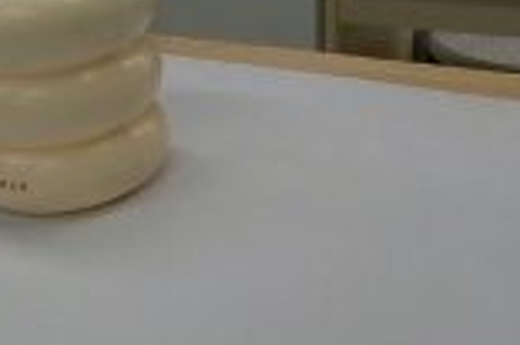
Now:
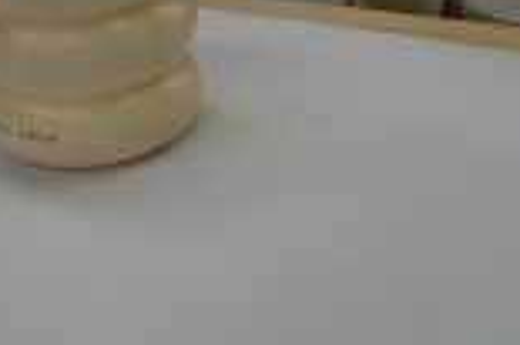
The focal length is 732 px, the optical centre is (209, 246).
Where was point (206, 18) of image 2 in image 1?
[173, 66]
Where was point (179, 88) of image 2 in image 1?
[146, 136]
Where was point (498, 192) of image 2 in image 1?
[455, 232]
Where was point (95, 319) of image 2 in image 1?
out of view
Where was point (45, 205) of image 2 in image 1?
[16, 252]
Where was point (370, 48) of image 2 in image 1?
[335, 92]
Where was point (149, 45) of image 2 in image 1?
[116, 95]
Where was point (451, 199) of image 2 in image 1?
[410, 239]
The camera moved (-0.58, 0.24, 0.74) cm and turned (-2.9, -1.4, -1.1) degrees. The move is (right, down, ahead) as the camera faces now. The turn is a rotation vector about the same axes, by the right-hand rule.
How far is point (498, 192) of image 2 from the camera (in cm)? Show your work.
Same point in image 1: (455, 232)
Lens distortion: small
Corrected for the turn = (455, 232) rotated by (2.9, 1.4, 1.1) degrees = (476, 200)
Parallax in x = 476 − 498 = -22 px
Pixels from centre = 476 − 209 = 267 px
Depth = (focal length × move right − pixels from centre × move ahead) / parallax = (732 × (-0.58) − 267 × 0.74) / (-22) = (-424.56 − 197.58) / (-22) = -622.14 / (-22) = 28.3 cm
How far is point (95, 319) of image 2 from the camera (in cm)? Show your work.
Same point in image 1: out of view, so can't triangulate
Estimated depth ≈ 23.8 cm
